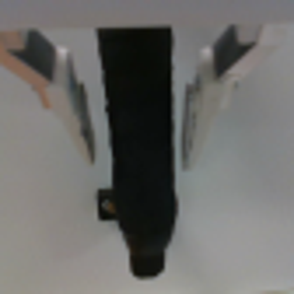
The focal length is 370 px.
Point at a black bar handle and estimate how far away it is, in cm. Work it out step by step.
Location: (138, 148)
Edge pixels: (114, 152), (173, 150)
Size in the image = sqrt((173 - 114)^2 + (152 - 150)^2) = 59 px
Physical size: about 2.7 cm
Distance = focal length * physical size / size in the image = 370 * 2.7 / 59 = 16.9 cm
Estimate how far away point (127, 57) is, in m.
0.146
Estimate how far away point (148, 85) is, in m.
0.152
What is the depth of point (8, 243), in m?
0.264
